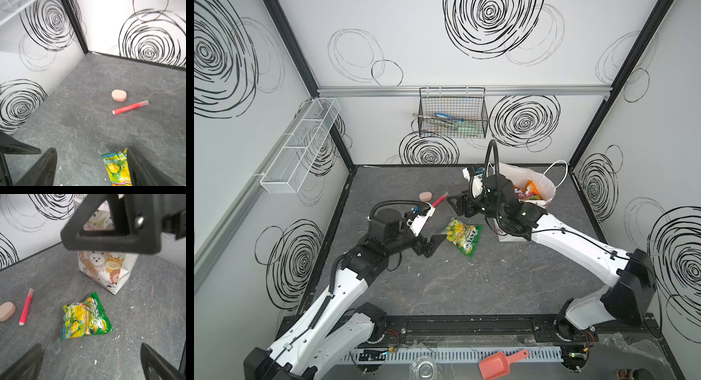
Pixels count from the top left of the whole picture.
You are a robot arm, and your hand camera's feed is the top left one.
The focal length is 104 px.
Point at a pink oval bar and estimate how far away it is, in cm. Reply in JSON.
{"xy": [118, 95], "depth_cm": 42.0}
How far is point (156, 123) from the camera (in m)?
0.341
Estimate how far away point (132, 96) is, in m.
0.424
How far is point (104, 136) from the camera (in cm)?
37.4
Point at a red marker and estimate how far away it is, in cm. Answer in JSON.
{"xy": [129, 108], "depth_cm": 38.9}
